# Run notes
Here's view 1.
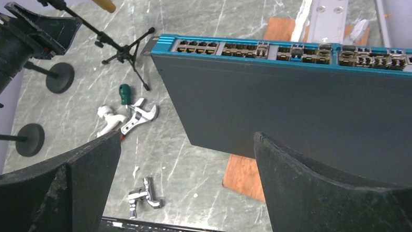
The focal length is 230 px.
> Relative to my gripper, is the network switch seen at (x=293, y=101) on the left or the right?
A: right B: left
A
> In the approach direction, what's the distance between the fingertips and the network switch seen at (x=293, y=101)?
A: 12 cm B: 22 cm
A
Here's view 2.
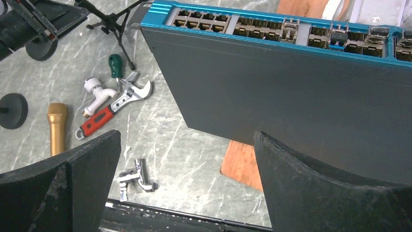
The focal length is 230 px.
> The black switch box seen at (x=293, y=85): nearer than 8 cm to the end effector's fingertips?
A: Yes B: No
B
